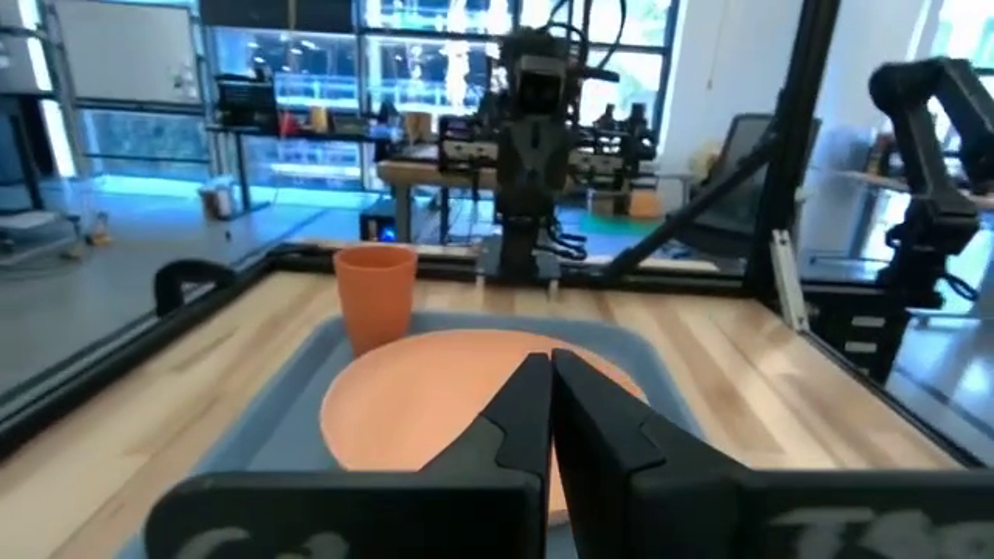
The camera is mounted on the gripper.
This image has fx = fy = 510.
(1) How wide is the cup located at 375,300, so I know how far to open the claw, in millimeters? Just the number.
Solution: 69
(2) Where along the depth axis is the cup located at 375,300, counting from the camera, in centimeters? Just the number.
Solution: 46.6
